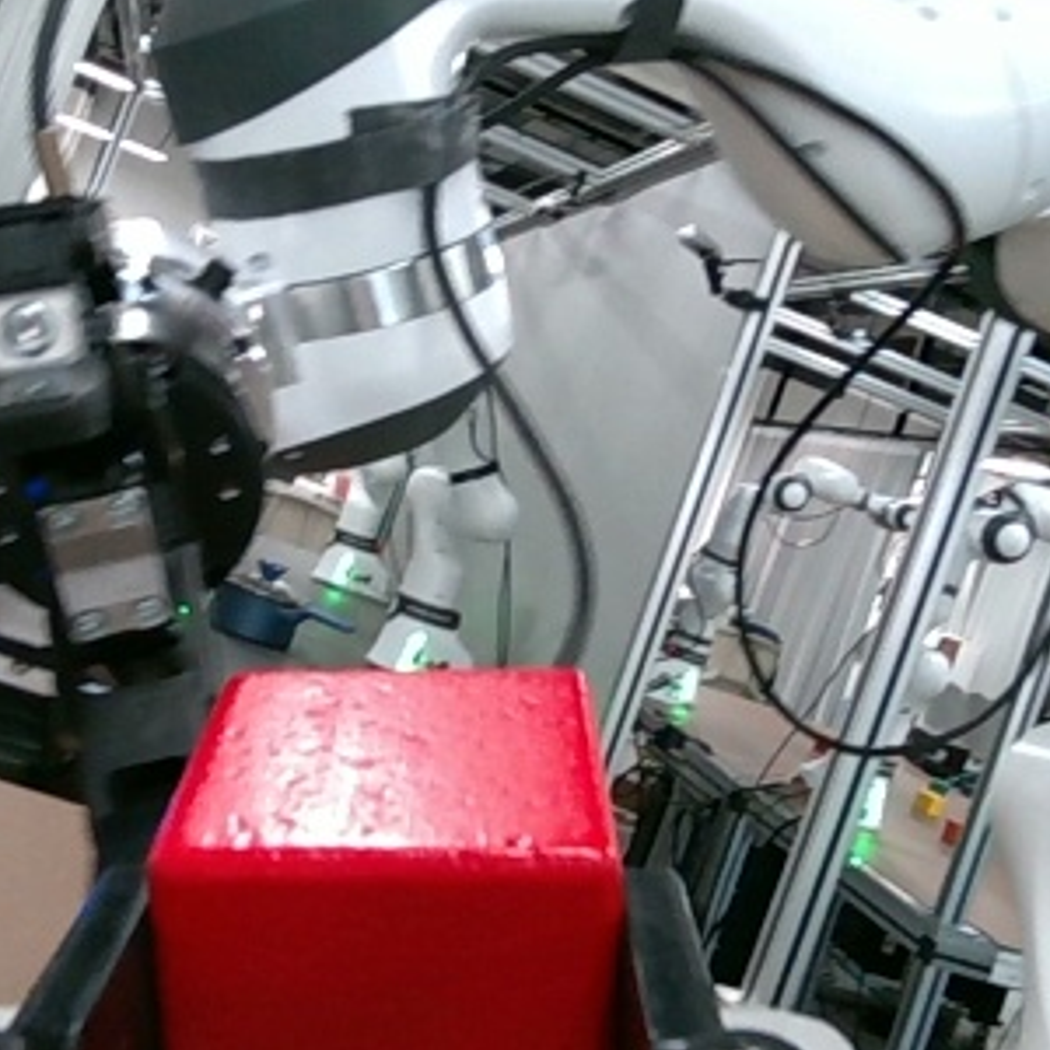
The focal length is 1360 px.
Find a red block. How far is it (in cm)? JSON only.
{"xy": [386, 887], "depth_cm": 14.1}
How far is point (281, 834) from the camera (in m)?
0.144
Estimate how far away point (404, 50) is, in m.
0.409
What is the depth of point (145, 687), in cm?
33.7
